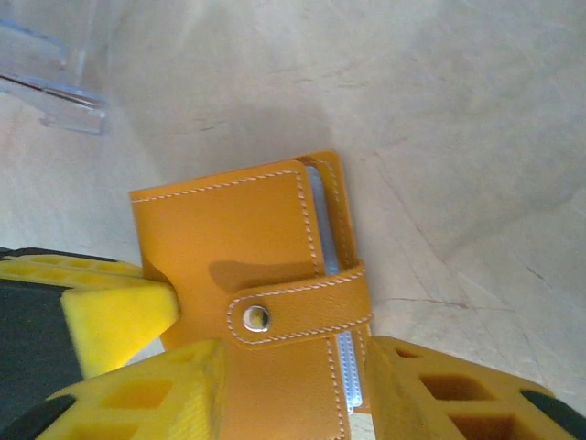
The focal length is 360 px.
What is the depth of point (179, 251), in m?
0.134
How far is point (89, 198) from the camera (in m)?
0.236
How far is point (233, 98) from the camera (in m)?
0.153
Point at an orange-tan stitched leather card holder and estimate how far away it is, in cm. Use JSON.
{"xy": [231, 237], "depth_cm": 12.9}
